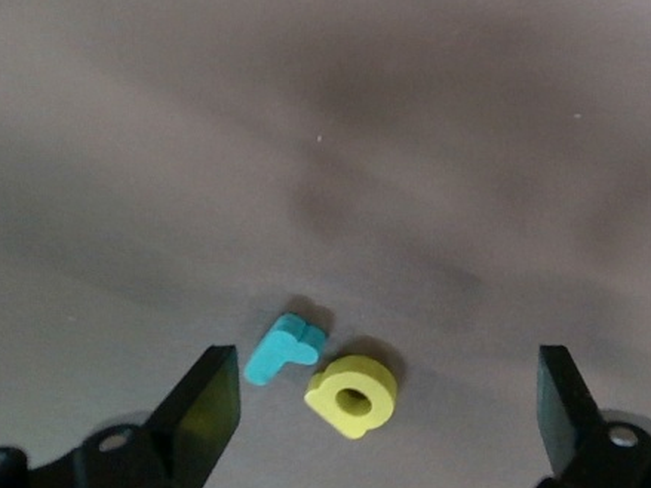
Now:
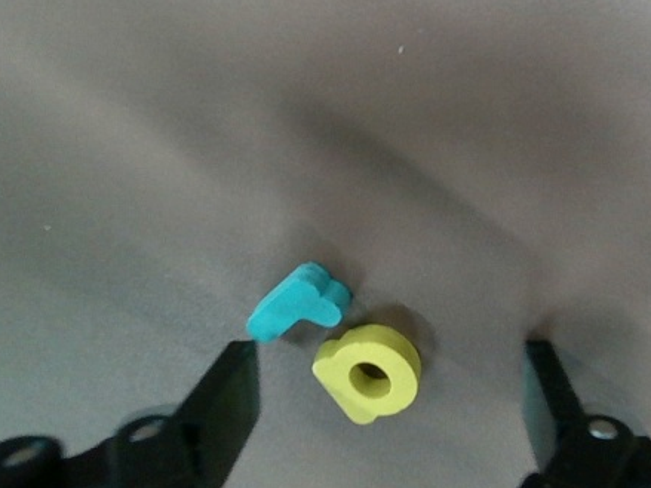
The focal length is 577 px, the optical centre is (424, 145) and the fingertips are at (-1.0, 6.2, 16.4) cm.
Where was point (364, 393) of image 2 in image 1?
[351, 413]
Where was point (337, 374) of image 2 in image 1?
[325, 400]
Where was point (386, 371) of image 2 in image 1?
[365, 393]
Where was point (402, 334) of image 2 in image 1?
[375, 360]
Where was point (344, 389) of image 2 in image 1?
[333, 411]
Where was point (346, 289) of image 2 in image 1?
[321, 331]
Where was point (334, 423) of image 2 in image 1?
[326, 442]
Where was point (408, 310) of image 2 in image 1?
[376, 340]
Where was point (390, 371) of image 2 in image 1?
[369, 392]
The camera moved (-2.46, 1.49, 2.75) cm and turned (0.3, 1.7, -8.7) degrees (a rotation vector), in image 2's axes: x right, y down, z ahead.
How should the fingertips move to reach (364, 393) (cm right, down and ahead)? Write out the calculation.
In image 1: (351, 413)
Lens distortion: small
Without the rotation = (351, 413) rotated by (-0.3, -1.7, 8.7) degrees = (293, 403)
Disparity in x = 293 - 364 = -71 px
Pixels from centre = 293 - 424 = -131 px
Depth = (focal length × move right - pixels from centre × move ahead) / disparity = (577 × (-2.46) - (-131) × 2.75) / (-71) = (-1419.42 - (-360.25)) / (-71) = -1059.17 / (-71) = 14.9 cm
Right of the camera = (x - centre x) × depth / focal length = (364 - 424) × 14.9 / 577 = -1.5 cm
Down from the camera = (y - centre y) × depth / focal length = (393 - 145) × 14.9 / 577 = 6.4 cm
From the fingertips = (right, down, depth) - fingertips = (-1.5, 6.4, 14.9) - (-1.0, 6.2, 16.4) = (-0.5, 0.2, -1.5) cm
Between the fingers? yes
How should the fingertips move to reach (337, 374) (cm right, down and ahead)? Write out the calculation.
In image 1: (325, 400)
Lens distortion: small
Without the rotation = (325, 400) rotated by (-0.3, -1.7, 8.7) degrees = (269, 386)
Disparity in x = 269 - 337 = -68 px
Pixels from centre = 269 - 424 = -155 px
Depth = (focal length × move right - pixels from centre × move ahead) / disparity = (577 × (-2.46) - (-155) × 2.75) / (-68) = (-1419.42 - (-426.25)) / (-68) = -993.17 / (-68) = 14.6 cm
Right of the camera = (x - centre x) × depth / focal length = (337 - 424) × 14.6 / 577 = -2.2 cm
Down from the camera = (y - centre y) × depth / focal length = (374 - 145) × 14.6 / 577 = 5.8 cm
From the fingertips = (right, down, depth) - fingertips = (-2.2, 5.8, 14.6) - (-1.0, 6.2, 16.4) = (-1.2, -0.4, -1.8) cm
Between the fingers? yes
